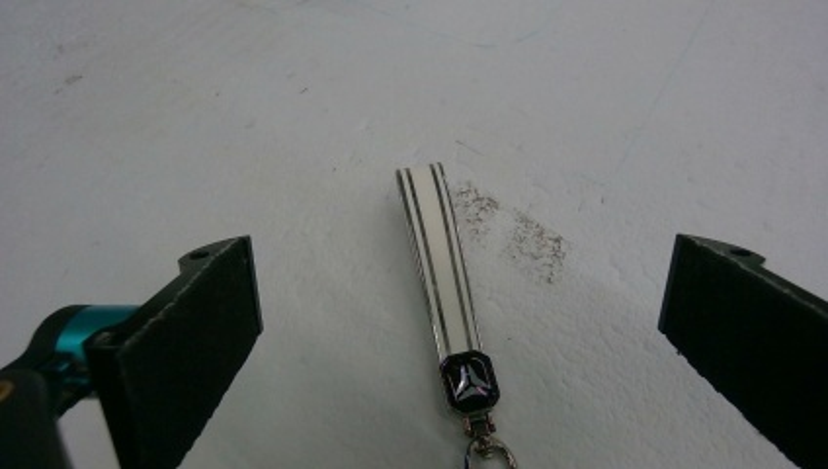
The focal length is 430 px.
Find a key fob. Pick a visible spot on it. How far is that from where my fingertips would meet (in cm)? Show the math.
Where the fingertips would meet: at (446, 266), depth ≈ 11.2 cm
Key fob: at (444, 274), depth ≈ 14.0 cm
Forward = object depth - fingertip depth = 14.0 - 11.2 = 2.8 cm
Right of the fingertips ≈ 0.2 cm
Down from the fingertips ≈ 0.5 cm
Total distance = √(forward² + right² + down²) = √(2.8² + 0.2² + 0.5²) = 2.9 cm
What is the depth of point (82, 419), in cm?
12.8
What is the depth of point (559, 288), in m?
0.150
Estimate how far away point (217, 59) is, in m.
0.224
